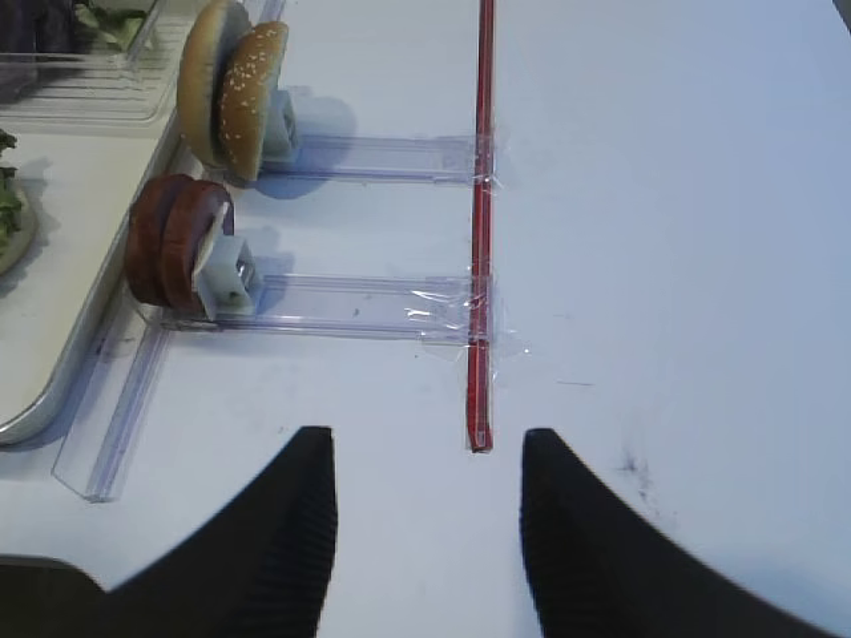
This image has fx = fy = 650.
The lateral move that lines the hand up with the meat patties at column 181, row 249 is 4.3 inches left.
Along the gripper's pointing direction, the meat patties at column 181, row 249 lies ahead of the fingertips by 7.2 inches.
